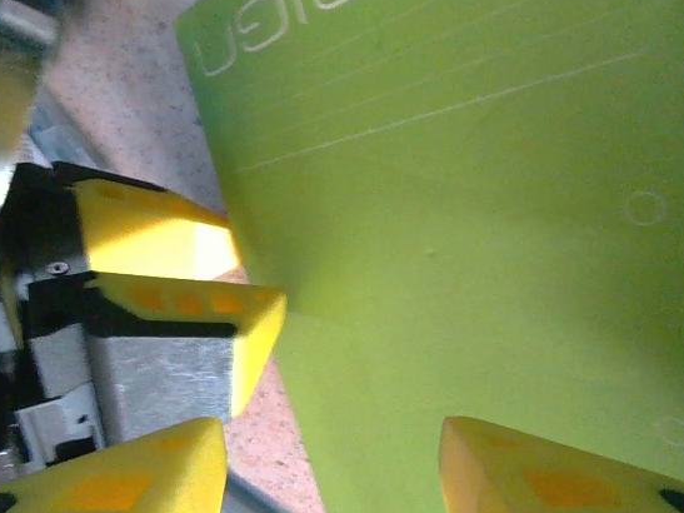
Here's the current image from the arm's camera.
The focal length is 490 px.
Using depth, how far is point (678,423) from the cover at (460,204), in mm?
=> It's about 66 mm.
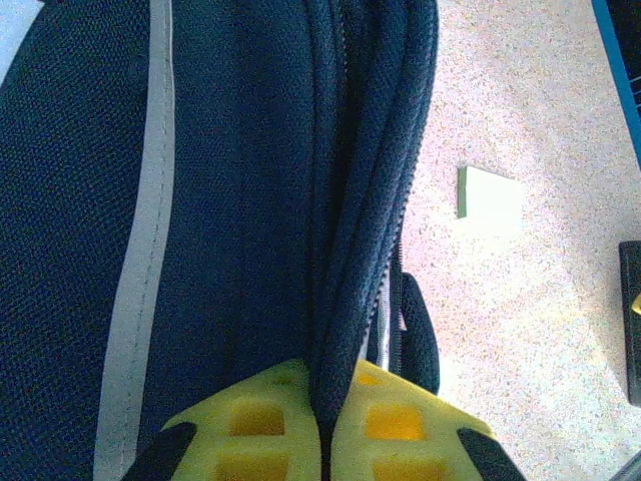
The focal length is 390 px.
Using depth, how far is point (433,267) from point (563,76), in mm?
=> It's about 325 mm.
